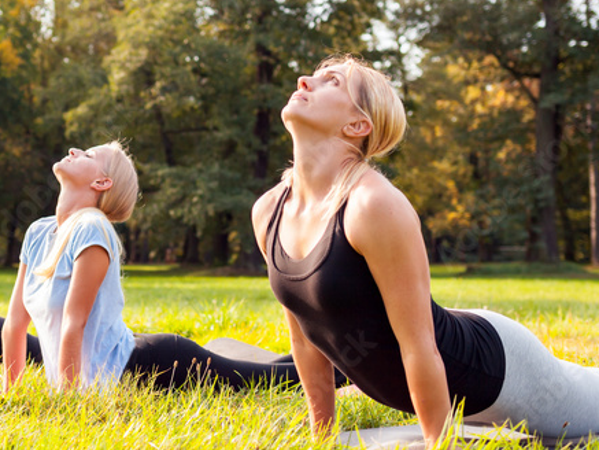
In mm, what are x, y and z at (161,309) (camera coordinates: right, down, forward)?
(-1614, 972, 9361)

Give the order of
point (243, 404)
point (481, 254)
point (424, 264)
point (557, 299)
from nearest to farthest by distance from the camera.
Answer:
point (424, 264)
point (243, 404)
point (557, 299)
point (481, 254)

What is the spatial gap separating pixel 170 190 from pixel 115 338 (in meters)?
23.9

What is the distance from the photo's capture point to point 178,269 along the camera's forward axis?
32.1 m

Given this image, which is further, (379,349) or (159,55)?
(159,55)

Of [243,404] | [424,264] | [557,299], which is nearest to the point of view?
[424,264]

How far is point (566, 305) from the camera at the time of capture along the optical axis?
13.8 m

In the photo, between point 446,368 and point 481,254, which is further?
point 481,254

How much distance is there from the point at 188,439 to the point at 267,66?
1124 inches

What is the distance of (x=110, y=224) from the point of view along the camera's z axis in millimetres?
4380

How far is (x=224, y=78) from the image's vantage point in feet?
97.7

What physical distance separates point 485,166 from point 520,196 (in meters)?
15.8

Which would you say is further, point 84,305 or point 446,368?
point 84,305

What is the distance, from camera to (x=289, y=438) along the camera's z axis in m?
2.84

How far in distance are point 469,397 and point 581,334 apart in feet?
15.8

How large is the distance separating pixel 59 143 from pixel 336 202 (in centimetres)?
3714

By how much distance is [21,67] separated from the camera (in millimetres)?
35904

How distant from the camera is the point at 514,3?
27.8m

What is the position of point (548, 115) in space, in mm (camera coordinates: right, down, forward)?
(8364, -3767, 28972)

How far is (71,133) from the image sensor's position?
97.5 ft

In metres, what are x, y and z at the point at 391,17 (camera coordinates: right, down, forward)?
(3.19, -7.41, 29.23)

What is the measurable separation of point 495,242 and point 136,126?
26504mm

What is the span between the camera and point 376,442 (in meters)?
3.27
